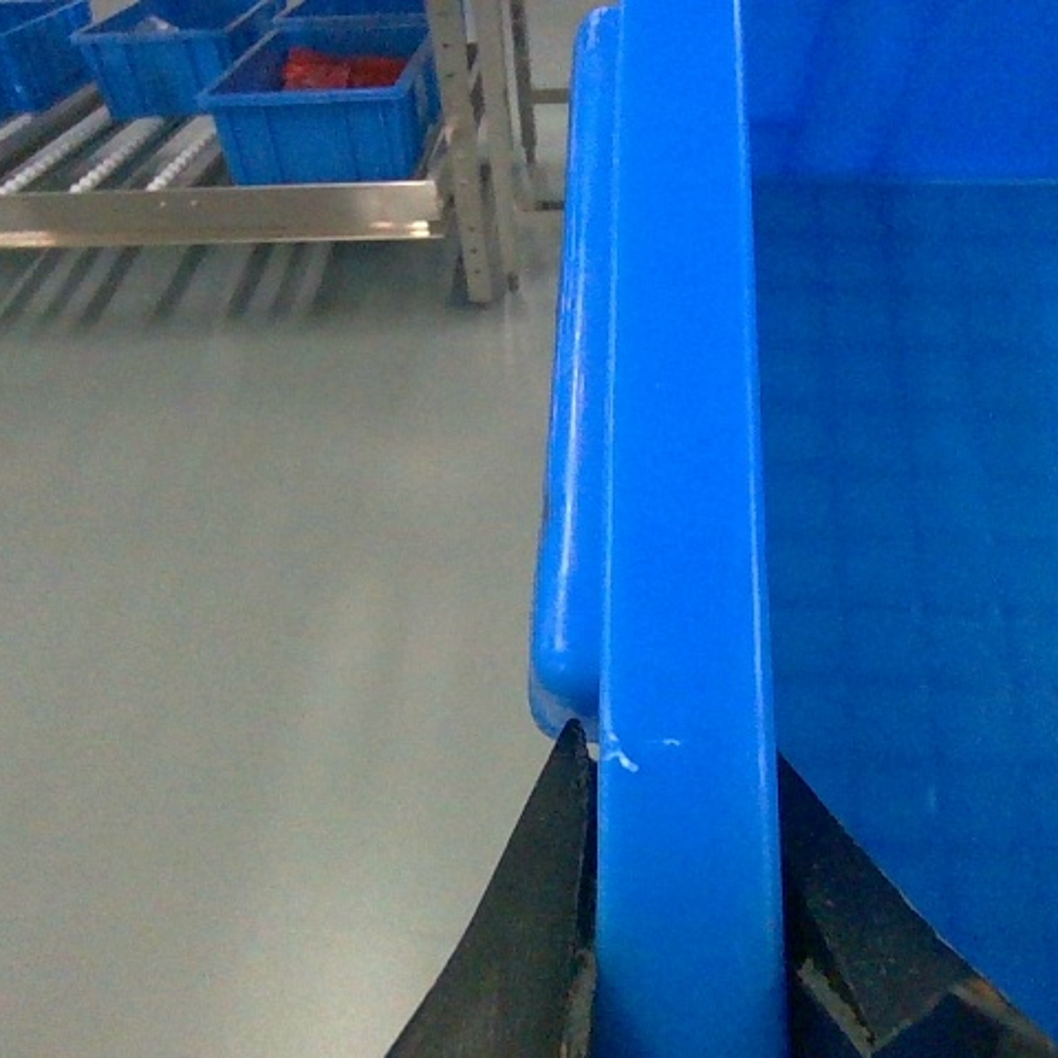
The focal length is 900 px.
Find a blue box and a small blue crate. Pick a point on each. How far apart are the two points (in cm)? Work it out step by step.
Blue box: pixel (27, 34), depth ≈ 192.0 cm
Small blue crate: pixel (344, 133), depth ≈ 148.7 cm
Offset in the image plane ≈ 89.7 cm
Depth offset = 192.0 - 148.7 = 43.3 cm
Straight-line distance = √(offset in the image plane² + depth offset²) = √(89.7² + 43.3²) = 99.6 cm
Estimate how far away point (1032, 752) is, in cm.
22.9
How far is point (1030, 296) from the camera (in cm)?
28.1
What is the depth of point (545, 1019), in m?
0.066
